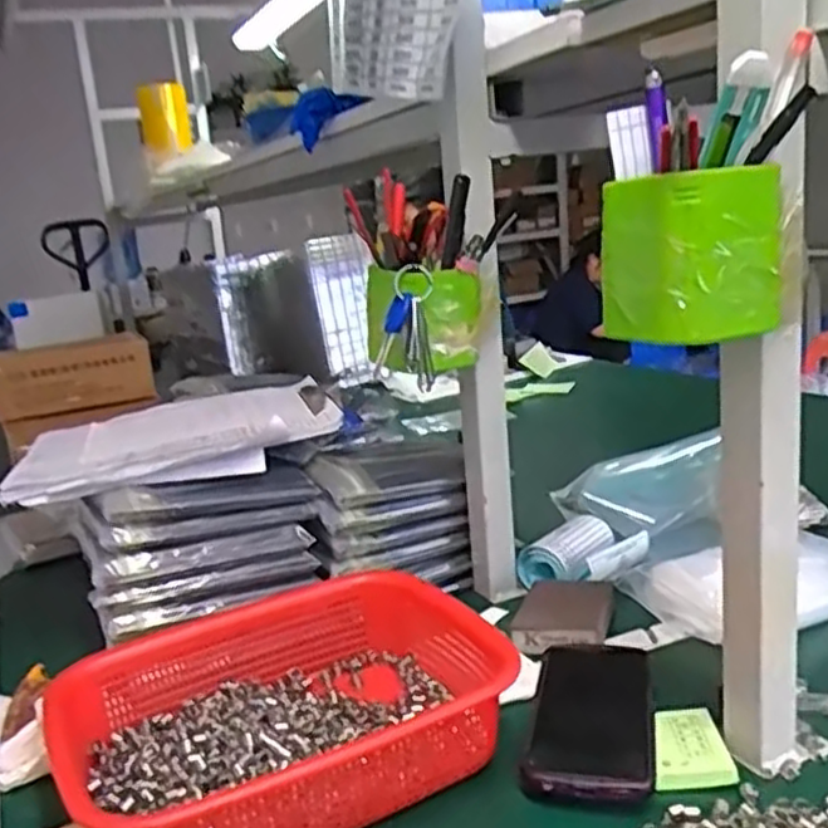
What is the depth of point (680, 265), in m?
0.399
